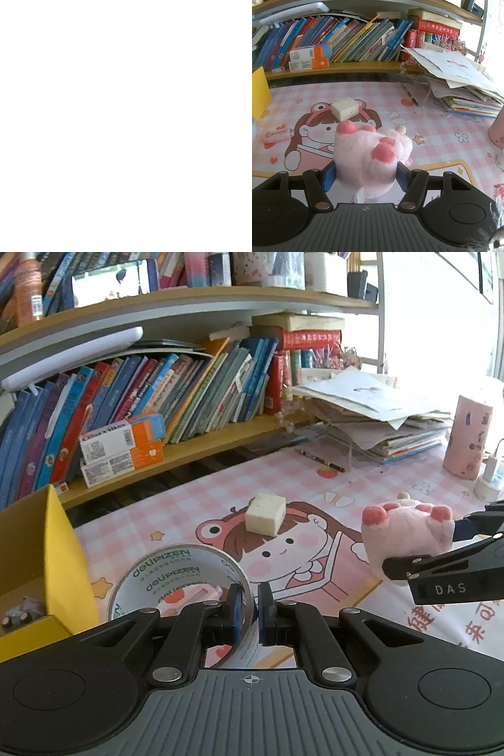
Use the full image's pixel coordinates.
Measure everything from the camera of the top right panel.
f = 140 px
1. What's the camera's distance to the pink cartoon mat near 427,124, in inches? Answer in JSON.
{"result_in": 13.1}
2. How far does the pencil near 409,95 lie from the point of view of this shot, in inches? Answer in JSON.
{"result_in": 16.5}
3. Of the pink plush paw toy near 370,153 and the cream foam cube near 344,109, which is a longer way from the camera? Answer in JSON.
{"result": "cream foam cube"}
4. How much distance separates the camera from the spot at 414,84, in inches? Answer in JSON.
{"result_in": 19.0}
